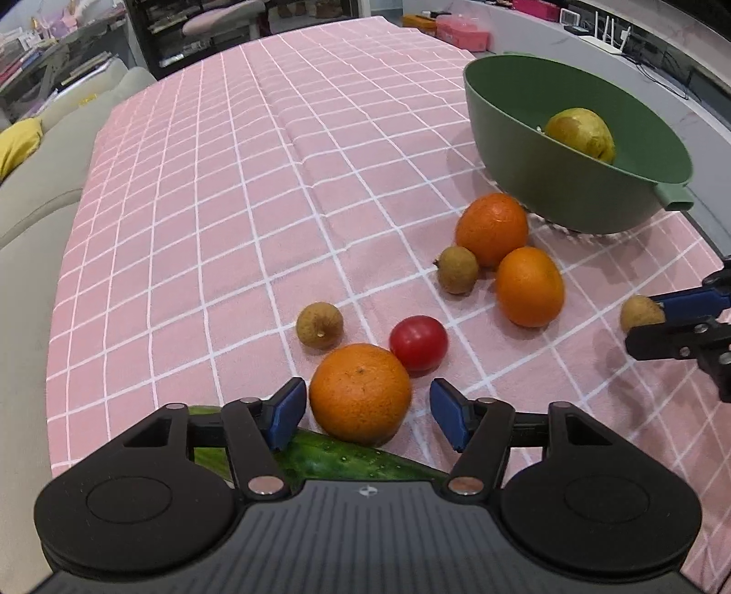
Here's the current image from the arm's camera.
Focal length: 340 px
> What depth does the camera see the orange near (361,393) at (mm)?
138 mm
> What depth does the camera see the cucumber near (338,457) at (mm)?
126 mm
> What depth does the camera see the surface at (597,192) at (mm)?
159 mm
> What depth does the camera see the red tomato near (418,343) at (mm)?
163 mm
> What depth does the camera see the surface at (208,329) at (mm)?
199 mm
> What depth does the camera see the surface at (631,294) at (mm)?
189 mm
